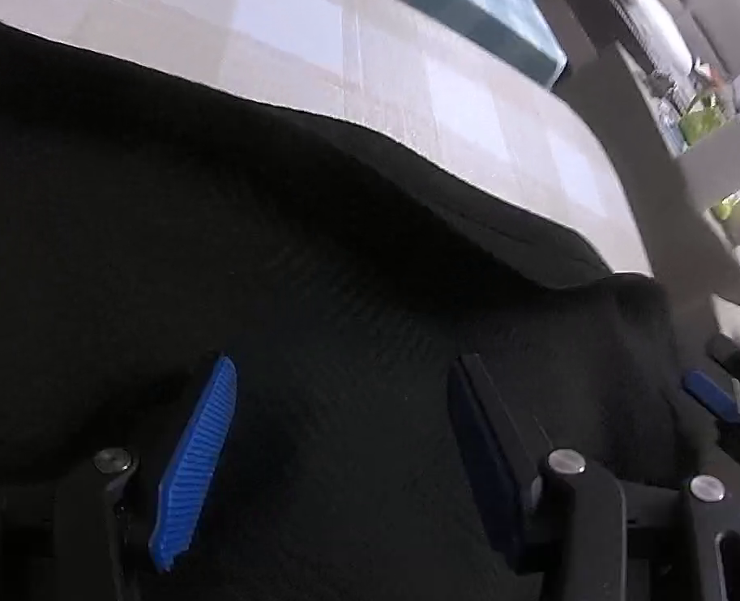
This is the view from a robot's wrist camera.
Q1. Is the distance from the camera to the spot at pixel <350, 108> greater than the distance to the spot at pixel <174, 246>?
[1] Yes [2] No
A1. 1

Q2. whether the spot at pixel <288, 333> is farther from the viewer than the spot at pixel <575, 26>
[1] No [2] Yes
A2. 1

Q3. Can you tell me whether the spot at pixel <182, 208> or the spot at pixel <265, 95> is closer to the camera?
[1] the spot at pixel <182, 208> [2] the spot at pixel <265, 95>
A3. 1

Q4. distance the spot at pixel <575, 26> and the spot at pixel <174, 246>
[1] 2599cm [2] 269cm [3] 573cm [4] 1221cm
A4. 2

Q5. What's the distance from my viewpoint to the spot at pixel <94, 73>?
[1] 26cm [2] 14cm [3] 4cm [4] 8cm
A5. 2

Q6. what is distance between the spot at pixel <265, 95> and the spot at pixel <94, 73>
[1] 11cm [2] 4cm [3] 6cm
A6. 1

